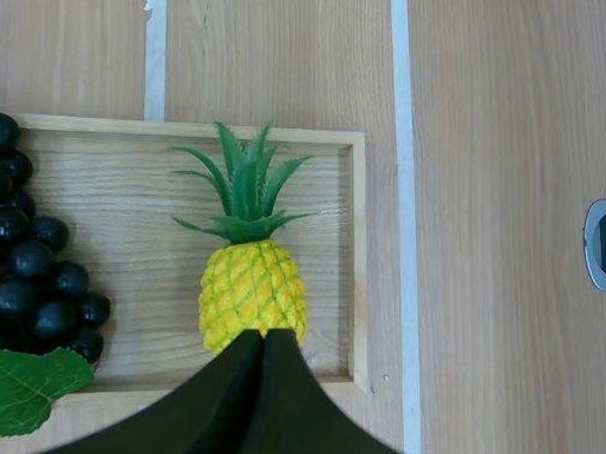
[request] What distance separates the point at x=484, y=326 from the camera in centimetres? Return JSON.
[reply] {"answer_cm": 31.3}
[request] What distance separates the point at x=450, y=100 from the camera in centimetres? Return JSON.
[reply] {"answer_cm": 32.0}
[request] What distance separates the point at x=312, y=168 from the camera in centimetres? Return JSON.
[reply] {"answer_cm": 29.4}
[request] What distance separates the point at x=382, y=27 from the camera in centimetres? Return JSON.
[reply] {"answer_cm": 31.6}
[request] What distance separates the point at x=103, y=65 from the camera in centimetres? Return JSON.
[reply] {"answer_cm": 28.9}
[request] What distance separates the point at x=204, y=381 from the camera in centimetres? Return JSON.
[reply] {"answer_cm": 8.3}
